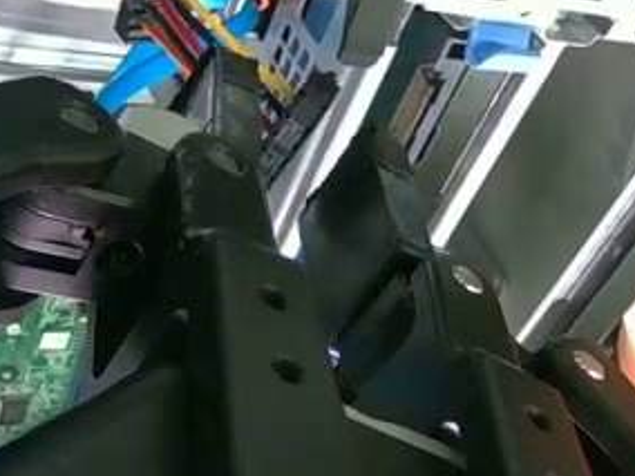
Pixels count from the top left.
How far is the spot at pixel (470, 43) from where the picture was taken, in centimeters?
19.3
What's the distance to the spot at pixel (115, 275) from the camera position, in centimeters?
11.0
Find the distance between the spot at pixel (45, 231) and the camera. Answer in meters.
0.104
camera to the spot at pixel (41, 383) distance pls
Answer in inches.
17.5
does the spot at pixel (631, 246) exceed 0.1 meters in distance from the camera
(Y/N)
Y
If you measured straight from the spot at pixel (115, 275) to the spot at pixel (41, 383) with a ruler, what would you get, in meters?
0.361
